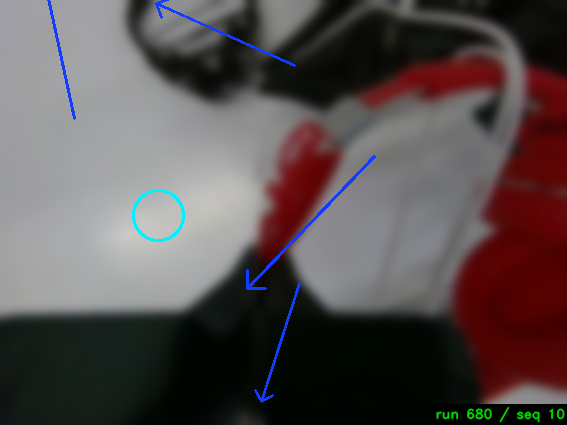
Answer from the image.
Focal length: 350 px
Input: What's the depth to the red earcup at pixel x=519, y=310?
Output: About 168 mm from the camera.
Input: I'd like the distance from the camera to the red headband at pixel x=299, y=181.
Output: 111 mm.
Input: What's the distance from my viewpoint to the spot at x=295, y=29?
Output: 433 mm from the camera.
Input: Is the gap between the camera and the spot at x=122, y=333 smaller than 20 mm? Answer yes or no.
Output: No
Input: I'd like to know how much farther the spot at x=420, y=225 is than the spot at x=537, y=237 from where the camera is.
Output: It's 297 mm deeper.
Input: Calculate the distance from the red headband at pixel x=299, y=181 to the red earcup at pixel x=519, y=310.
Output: Just about 136 mm.
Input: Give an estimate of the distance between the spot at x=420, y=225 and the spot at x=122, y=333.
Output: That's roughly 461 mm.
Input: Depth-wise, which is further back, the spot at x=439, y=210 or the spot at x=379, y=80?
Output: The spot at x=439, y=210 is more distant.
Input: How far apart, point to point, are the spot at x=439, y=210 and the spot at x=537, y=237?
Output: Estimated: 311 mm.
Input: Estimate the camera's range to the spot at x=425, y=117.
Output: Estimated at 445 mm.
